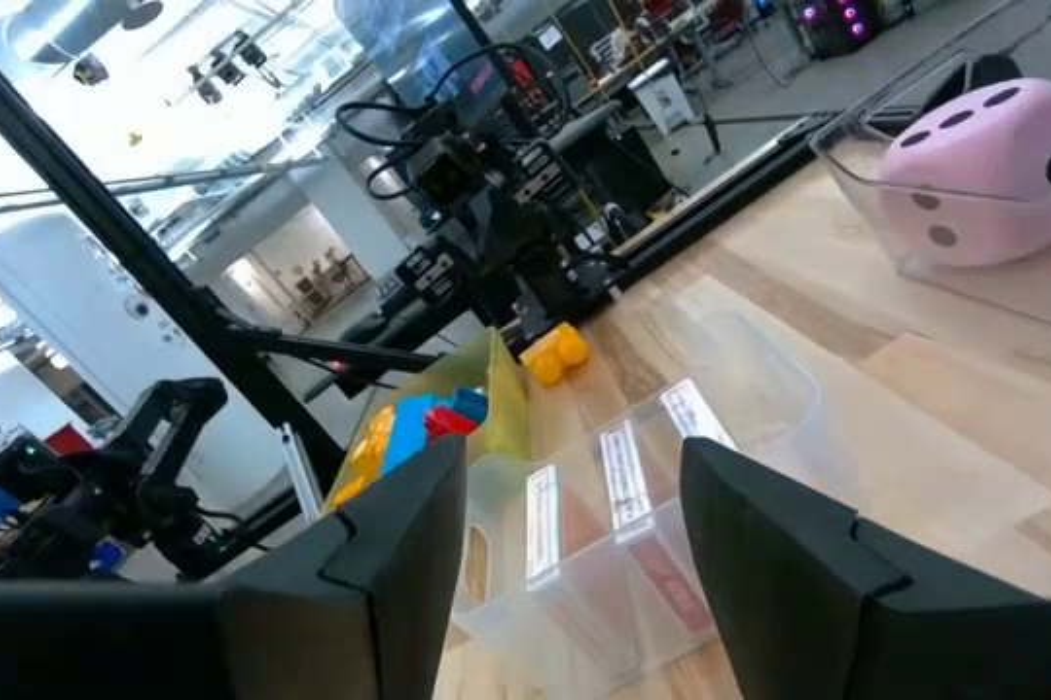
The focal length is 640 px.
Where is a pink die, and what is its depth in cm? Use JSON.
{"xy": [1003, 146], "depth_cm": 33.6}
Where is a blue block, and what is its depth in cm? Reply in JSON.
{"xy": [409, 428], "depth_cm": 59.8}
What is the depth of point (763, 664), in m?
0.08
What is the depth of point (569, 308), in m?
0.75
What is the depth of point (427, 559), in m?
0.08
